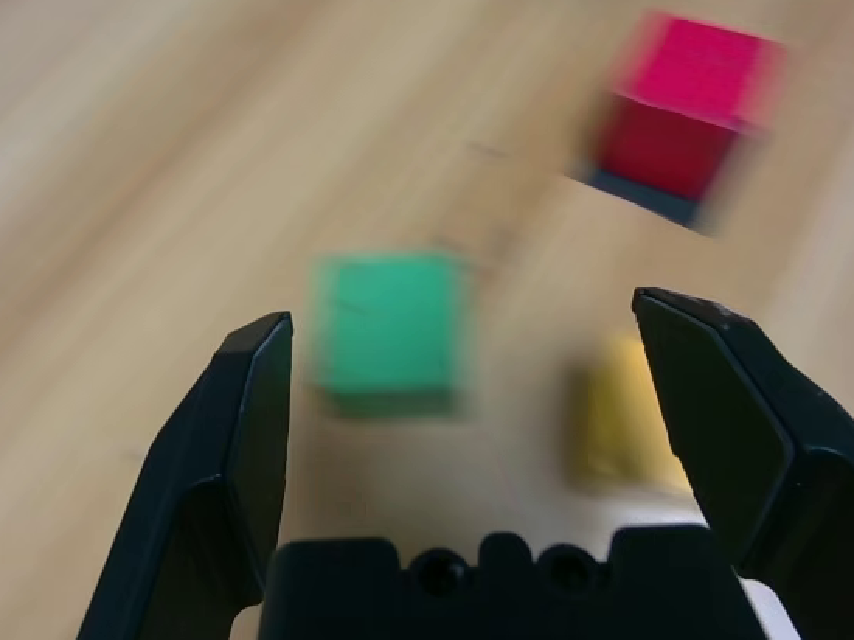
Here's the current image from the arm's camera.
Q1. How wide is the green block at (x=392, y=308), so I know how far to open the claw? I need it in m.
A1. 0.039m

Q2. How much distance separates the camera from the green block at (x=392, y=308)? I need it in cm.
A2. 17.3cm

